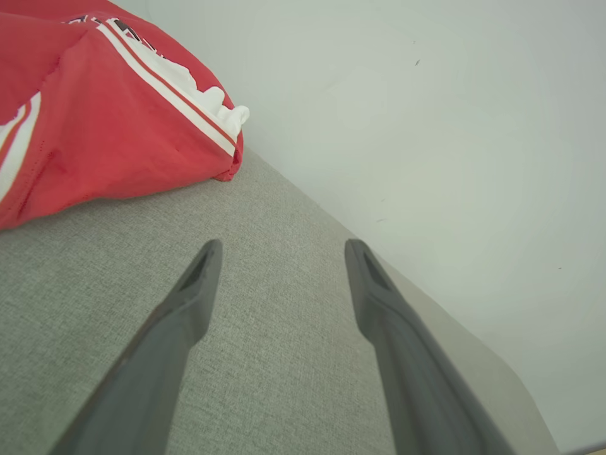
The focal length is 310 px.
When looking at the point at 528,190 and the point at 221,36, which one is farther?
the point at 528,190

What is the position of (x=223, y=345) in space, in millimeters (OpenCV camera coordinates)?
(-52, 78, 196)

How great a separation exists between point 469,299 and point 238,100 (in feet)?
2.291

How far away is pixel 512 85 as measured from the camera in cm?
54.8

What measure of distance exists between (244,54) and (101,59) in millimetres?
386

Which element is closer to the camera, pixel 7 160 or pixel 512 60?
pixel 7 160

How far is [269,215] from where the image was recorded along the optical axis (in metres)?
0.337

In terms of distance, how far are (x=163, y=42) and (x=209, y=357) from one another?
1.111 ft

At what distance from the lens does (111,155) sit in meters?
0.180

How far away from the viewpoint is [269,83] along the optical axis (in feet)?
1.813

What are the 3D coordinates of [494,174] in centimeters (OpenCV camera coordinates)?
(37.1, -10.3, 62.1)

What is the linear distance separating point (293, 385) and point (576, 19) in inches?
27.09

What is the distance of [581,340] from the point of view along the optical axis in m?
0.825

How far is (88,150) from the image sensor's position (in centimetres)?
17.0

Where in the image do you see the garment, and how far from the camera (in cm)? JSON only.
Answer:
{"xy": [34, 114], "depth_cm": 15.0}

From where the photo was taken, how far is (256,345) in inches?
8.40

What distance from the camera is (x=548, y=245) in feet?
2.272

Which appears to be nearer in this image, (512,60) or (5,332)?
(5,332)
